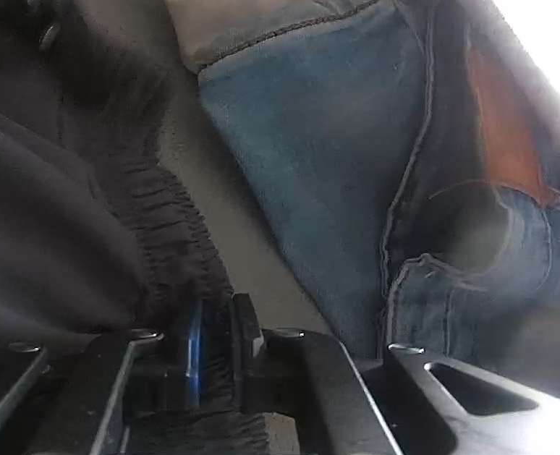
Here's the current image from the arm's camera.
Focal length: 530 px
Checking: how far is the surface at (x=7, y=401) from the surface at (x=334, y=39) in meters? 0.204
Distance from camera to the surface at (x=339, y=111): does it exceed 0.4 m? nope
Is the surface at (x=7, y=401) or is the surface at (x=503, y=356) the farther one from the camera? surface at (x=503, y=356)
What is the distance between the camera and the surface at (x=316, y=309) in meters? 0.234
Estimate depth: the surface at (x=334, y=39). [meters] 0.229
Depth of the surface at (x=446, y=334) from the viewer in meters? 0.237
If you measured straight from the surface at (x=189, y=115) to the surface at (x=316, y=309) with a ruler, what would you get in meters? 0.104
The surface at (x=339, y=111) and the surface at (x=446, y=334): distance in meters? 0.112
